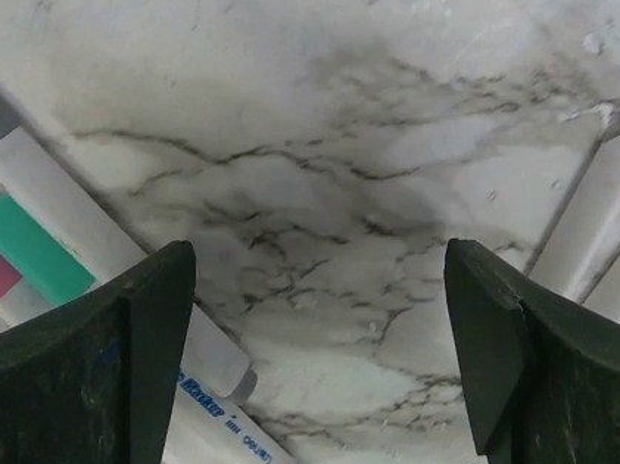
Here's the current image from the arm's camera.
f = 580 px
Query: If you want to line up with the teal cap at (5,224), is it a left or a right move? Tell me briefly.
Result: Compared with the jaws, the teal cap at (5,224) is off to the left.
